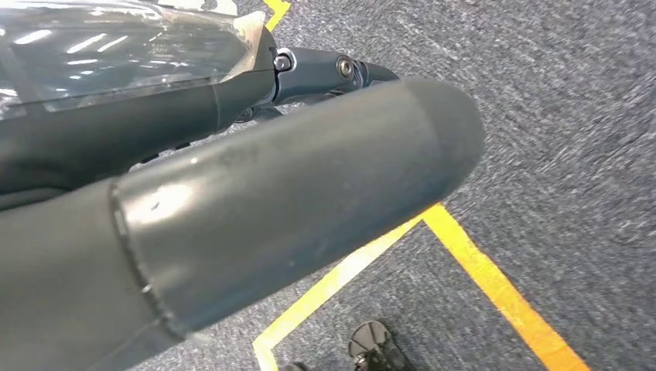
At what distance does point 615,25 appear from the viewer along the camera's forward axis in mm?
214

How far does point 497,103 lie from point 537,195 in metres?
0.073

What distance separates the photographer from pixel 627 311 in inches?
7.56

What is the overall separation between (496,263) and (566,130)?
101mm

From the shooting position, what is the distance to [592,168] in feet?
0.688

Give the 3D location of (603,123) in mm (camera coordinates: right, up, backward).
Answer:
(175, 42, -210)

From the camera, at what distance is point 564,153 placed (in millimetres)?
219

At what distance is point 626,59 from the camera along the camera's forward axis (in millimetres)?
209

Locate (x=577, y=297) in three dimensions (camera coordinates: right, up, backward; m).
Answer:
(0.154, -0.068, -0.205)

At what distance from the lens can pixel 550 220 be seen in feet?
0.715

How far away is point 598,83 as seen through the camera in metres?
0.214

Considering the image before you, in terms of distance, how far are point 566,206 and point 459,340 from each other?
0.117 meters

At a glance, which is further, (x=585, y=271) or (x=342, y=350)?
(x=342, y=350)

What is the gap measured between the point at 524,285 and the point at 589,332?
0.135 ft

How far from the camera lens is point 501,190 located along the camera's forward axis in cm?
23.6

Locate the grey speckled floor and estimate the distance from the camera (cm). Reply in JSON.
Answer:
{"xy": [572, 116], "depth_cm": 22.0}

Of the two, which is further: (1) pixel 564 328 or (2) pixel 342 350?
(2) pixel 342 350
